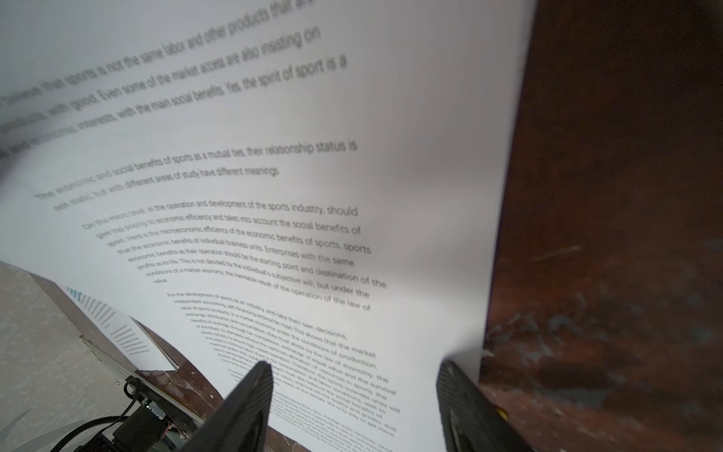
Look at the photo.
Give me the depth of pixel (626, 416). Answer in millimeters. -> I'd say 73 millimetres.
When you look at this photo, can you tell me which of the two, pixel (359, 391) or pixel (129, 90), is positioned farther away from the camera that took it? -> Farther: pixel (359, 391)
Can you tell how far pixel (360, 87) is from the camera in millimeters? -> About 62 millimetres from the camera.
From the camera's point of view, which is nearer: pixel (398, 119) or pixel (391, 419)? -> That would be pixel (398, 119).
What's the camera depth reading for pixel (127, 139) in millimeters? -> Approximately 105 millimetres.
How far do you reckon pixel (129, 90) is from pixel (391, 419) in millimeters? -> They're about 174 millimetres apart.
